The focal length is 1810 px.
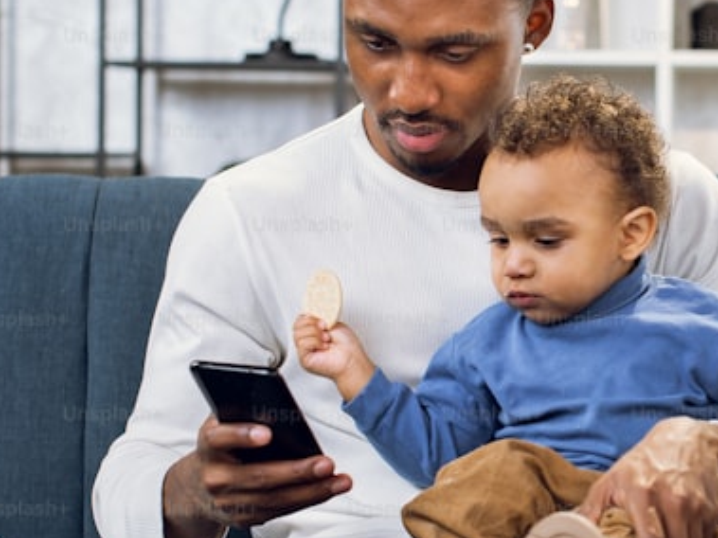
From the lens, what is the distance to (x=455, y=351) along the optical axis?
1688 mm

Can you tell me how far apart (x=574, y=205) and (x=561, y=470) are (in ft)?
0.80

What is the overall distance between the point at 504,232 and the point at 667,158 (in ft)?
0.75

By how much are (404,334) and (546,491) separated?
29cm

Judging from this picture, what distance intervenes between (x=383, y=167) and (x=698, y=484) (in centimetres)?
52

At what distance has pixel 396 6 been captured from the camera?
5.73 ft

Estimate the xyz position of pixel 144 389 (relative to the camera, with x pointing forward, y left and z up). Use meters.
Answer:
(1.79, 0.20, -0.12)

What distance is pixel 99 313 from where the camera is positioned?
203cm

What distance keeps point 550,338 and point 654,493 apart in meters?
0.26

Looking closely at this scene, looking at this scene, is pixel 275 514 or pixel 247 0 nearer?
pixel 275 514

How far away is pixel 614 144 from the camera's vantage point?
163 cm

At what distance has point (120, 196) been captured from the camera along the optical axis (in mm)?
2075

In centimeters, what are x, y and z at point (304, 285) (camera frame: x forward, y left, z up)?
(178, 5, -2)

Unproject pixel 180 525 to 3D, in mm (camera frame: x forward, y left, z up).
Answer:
(1674, 159, -233)

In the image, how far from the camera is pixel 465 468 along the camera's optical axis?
1529mm

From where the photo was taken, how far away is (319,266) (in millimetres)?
1779

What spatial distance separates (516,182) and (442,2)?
226 millimetres

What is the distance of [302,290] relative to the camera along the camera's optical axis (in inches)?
70.1

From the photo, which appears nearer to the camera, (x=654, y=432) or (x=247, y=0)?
(x=654, y=432)

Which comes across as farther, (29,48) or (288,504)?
(29,48)

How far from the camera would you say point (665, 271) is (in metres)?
1.79
